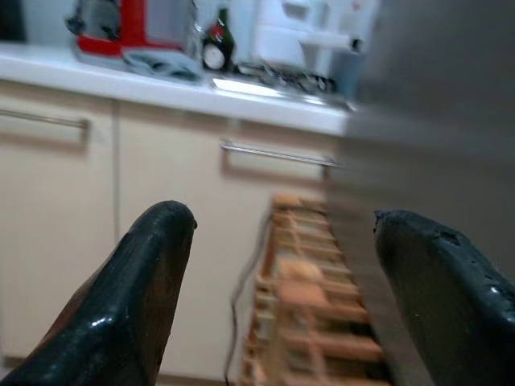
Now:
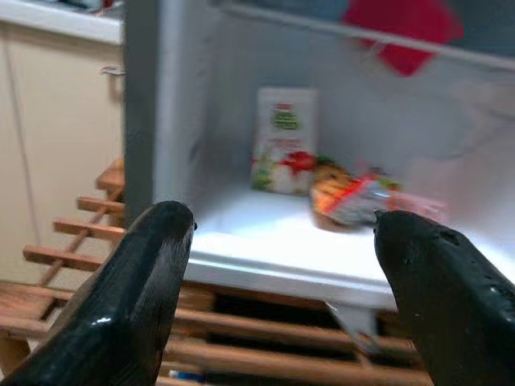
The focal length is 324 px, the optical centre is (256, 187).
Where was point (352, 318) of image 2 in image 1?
out of view
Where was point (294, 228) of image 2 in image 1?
out of view
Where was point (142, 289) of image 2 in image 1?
on the gripper
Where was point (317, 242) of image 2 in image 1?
out of view
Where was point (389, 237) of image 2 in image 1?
on the gripper
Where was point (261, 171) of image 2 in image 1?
hidden
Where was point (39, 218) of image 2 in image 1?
hidden
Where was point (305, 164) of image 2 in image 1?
out of view
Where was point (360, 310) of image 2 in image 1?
out of view
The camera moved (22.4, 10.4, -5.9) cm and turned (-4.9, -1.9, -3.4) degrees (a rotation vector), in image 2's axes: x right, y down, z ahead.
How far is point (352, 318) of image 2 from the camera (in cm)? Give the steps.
Same point in image 1: out of view, so can't triangulate
Estimated depth: about 27.9 cm
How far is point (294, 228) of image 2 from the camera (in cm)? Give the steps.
Same point in image 1: out of view, so can't triangulate
Estimated depth: about 33.0 cm
